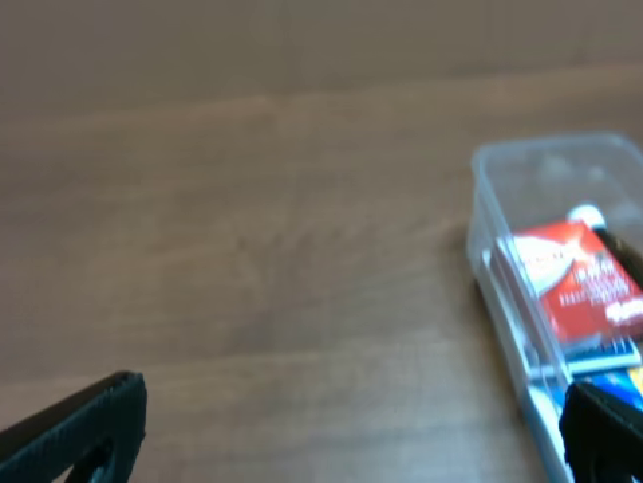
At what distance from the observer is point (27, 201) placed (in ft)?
1.597

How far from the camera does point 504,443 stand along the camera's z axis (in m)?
0.289

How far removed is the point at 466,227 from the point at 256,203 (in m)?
0.212

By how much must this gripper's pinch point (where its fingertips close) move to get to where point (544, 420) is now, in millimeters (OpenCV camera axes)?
(135, 79, 169)

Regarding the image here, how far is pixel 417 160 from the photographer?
47.1cm

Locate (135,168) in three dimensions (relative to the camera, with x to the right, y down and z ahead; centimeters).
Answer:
(-20.8, -8.2, 50.6)

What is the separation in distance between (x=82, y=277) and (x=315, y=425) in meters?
0.260

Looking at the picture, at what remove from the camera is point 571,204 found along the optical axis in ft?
1.277

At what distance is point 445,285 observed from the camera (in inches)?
14.62

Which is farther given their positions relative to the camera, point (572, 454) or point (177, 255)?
point (177, 255)

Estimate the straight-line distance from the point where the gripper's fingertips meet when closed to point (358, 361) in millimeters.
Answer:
250

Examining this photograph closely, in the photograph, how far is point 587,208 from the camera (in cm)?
35.2

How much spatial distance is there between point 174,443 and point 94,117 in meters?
0.440

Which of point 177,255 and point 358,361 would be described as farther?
point 177,255

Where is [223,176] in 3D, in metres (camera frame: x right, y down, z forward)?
(-0.106, -0.071, 0.482)

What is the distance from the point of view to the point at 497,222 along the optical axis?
301mm

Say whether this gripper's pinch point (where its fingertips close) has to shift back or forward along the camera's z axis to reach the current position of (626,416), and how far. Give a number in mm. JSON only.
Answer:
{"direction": "back", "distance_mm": 23}

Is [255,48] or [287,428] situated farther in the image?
[255,48]

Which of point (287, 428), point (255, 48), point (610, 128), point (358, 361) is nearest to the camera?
point (287, 428)

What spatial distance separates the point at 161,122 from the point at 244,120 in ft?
0.343

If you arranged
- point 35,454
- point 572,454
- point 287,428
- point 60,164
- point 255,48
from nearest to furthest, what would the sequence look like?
point 35,454, point 572,454, point 287,428, point 60,164, point 255,48

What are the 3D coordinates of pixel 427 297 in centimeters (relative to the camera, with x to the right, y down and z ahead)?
(9.1, 4.7, 36.6)

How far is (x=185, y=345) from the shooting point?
0.360m

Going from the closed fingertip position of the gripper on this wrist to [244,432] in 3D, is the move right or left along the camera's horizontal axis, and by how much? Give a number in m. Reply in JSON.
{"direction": "left", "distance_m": 0.060}

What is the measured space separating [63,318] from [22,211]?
162 mm

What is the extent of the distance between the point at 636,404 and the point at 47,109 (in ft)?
2.326

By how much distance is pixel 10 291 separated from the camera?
16.27 inches
